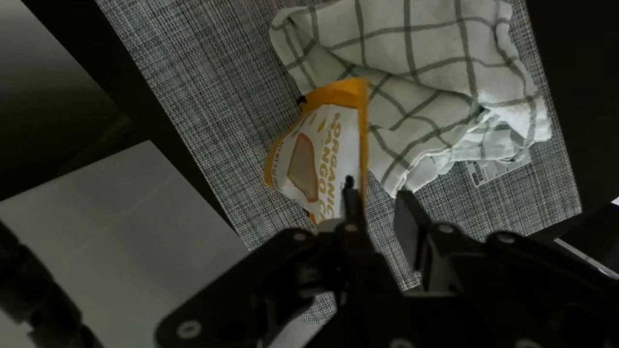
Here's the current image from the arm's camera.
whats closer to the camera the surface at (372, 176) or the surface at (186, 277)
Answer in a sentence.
From the camera's viewpoint, the closer of the surface at (372, 176) and the surface at (186, 277) is the surface at (372, 176).
